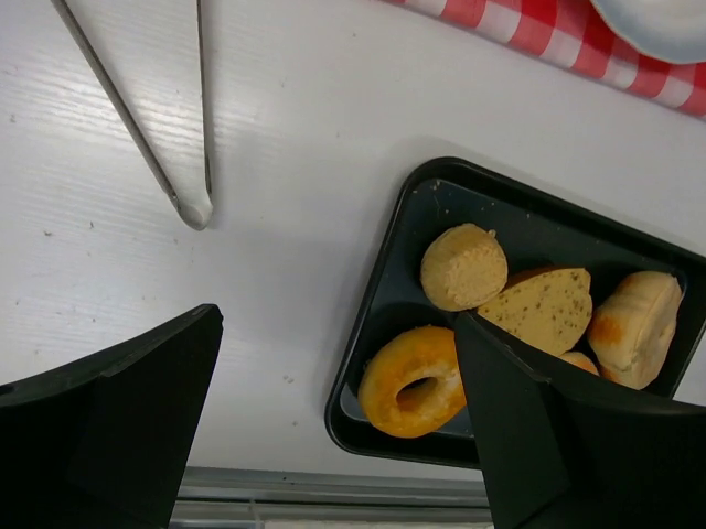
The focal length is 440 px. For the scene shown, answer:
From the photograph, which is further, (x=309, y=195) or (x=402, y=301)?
(x=402, y=301)

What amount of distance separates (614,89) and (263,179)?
0.950 feet

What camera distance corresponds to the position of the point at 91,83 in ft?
0.833

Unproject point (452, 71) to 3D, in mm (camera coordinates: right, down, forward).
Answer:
(71, -142, 309)

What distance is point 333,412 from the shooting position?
336 mm

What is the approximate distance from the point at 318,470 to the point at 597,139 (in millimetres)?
360

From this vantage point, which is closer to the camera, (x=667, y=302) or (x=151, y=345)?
(x=151, y=345)

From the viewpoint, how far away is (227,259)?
0.987 feet

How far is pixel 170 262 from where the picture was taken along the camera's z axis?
0.291m

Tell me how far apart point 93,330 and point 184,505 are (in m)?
0.165

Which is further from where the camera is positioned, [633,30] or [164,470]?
[633,30]

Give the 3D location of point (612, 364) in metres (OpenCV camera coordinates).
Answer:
(0.217, 0.080, 0.359)

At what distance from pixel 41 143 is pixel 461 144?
0.907ft

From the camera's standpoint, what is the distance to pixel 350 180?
309 millimetres

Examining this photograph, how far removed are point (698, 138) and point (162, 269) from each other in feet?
1.504

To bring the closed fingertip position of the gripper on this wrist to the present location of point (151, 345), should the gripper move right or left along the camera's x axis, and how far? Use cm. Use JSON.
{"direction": "left", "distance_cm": 4.3}

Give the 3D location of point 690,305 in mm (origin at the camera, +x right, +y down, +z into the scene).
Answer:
(328, 36, 417)

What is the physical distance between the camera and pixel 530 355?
100 mm

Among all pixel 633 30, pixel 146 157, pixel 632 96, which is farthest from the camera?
pixel 632 96

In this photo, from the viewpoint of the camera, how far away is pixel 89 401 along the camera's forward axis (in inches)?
3.07

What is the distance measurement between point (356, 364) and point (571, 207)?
0.211m

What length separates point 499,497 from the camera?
0.346 feet

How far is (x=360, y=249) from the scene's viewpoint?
12.76 inches

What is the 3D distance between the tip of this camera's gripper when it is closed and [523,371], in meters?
0.073

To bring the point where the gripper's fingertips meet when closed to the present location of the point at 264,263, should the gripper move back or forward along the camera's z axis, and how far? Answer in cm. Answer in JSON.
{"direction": "forward", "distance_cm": 15.9}

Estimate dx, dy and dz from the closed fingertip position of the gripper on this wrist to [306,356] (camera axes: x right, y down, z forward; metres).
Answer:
(-0.030, 0.051, 0.185)

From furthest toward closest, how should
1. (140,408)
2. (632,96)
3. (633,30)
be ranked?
(632,96) > (633,30) > (140,408)
